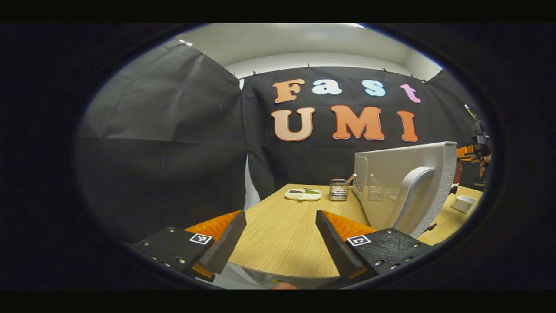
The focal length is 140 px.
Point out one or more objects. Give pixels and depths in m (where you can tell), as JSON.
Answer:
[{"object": "small white dish", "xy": [464, 203]}, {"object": "divided food tray", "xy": [303, 194], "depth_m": 0.614}, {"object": "wire holder", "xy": [339, 190]}]

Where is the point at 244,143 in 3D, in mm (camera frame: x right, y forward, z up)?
(-298, 1149, 155)

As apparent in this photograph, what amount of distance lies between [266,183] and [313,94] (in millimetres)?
898

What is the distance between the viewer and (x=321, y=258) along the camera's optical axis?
0.190 metres

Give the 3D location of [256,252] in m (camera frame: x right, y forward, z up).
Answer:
(-0.046, 0.215, -0.211)

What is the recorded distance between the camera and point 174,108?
537 millimetres

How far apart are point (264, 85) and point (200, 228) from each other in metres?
1.293

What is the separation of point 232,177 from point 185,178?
1.314 feet

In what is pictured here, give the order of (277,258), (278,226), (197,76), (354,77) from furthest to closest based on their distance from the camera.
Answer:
(354,77) → (197,76) → (278,226) → (277,258)

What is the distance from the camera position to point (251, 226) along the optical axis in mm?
332

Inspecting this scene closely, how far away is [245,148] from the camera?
3.778 ft

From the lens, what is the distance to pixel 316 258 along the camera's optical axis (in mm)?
189

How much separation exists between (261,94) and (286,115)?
0.358 metres

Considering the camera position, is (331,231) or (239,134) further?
(239,134)

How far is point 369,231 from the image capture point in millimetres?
83

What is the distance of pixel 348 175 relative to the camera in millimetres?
890

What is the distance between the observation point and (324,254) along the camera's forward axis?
0.198m

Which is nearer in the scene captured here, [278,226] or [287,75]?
[278,226]
